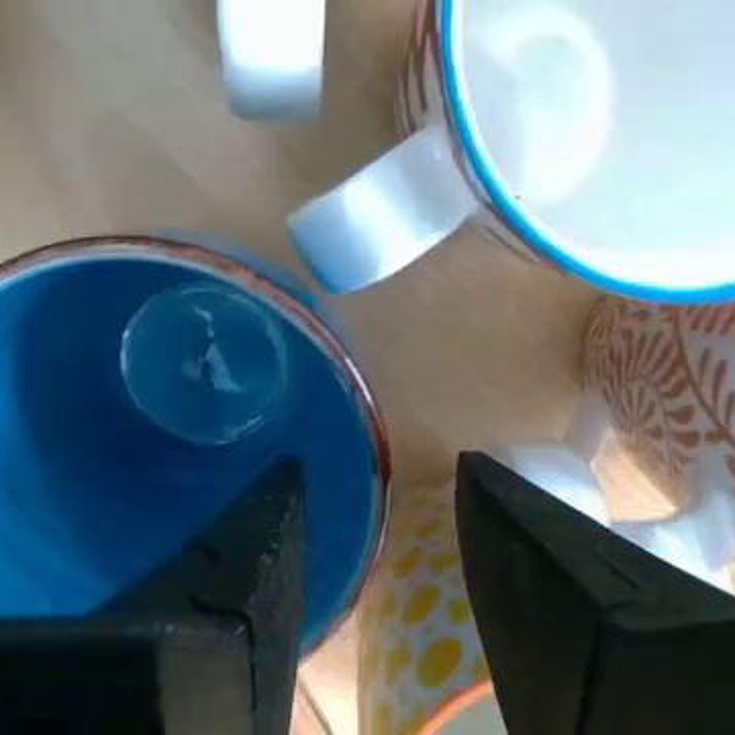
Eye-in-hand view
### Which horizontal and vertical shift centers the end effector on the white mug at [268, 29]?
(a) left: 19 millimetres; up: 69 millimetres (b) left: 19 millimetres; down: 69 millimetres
a

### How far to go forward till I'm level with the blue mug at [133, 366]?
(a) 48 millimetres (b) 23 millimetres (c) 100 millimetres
c

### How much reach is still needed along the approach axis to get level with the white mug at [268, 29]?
21 millimetres

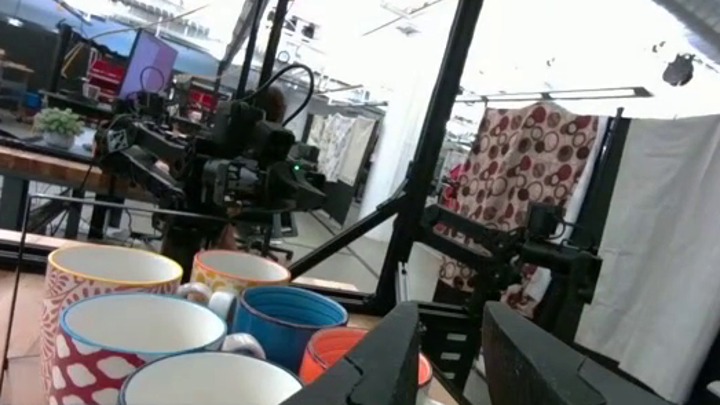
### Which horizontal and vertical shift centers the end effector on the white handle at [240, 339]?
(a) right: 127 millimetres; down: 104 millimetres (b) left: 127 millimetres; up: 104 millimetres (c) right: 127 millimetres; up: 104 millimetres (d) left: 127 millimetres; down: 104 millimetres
d

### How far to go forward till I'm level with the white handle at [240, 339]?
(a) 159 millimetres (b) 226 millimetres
a

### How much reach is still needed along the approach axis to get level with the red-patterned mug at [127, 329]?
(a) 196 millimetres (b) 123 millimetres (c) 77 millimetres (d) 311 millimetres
b

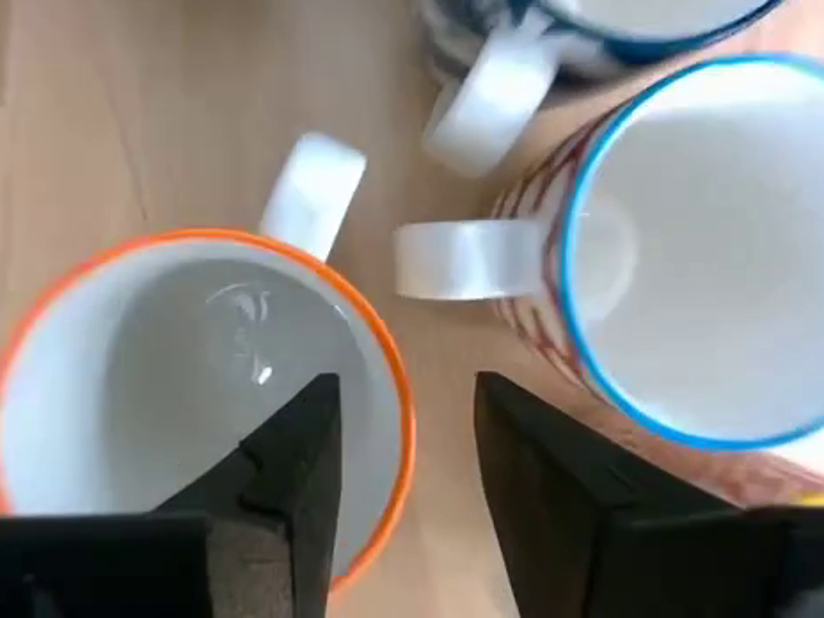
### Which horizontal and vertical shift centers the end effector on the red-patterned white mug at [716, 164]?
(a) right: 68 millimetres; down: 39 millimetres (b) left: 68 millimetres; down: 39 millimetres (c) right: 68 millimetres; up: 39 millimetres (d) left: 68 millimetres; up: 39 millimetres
c

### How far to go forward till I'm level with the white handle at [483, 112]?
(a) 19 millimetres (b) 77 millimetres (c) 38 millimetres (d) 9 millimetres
c

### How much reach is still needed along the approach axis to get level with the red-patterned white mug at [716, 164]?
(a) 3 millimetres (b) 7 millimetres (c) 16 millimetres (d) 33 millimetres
d

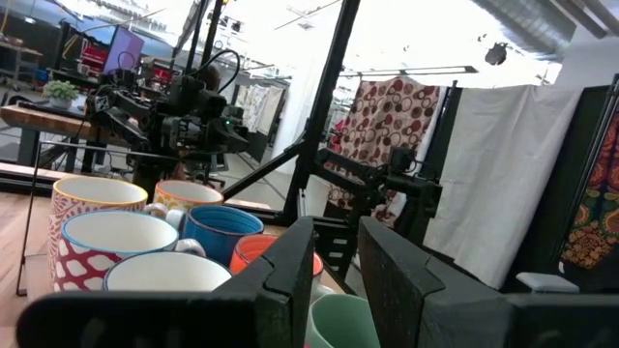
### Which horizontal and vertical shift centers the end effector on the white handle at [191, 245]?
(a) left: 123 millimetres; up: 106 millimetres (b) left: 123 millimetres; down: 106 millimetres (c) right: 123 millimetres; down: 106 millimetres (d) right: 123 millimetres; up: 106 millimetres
b

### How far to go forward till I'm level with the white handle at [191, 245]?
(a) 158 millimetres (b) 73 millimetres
a

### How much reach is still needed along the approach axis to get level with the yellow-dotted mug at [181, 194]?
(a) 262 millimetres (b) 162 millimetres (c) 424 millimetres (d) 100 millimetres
a

